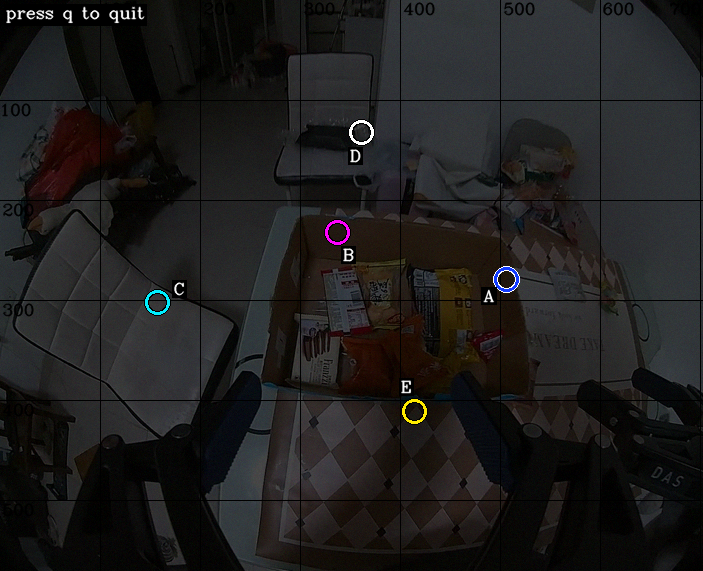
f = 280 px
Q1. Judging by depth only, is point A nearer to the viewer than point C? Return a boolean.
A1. True

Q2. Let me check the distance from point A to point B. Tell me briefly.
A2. Approximately 27.3 cm.

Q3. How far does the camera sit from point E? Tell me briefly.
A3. The depth is 37.2 cm.

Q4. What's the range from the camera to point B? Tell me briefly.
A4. Around 42.2 cm.

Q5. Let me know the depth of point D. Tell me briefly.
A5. Roughly 117.9 cm from the viewpoint.

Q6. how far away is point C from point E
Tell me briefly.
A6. I'd say 82.5 cm.

